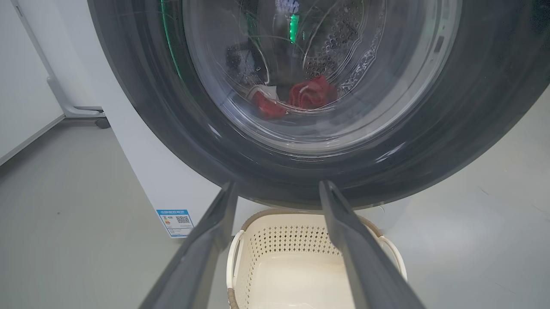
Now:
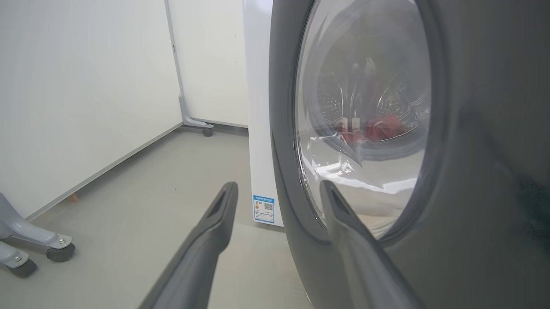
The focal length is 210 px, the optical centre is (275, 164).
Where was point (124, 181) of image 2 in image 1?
out of view
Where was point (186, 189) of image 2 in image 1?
[74, 211]
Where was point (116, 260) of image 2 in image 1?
out of view
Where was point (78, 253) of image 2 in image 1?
out of view
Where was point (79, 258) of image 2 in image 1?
out of view
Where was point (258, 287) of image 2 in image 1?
out of view
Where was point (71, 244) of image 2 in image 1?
out of view
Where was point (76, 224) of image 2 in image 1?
out of view
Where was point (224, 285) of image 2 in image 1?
out of view
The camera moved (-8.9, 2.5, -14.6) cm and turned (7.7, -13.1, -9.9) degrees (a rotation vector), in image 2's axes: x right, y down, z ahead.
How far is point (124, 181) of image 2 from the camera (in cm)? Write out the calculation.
Match in image 1: out of view, so can't triangulate
Depth by eye ≈ 72.4 cm
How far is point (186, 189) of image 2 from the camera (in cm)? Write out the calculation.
Match in image 1: (74, 211)
Lens distortion: too large to triangulate
Depth by eye ≈ 74.8 cm
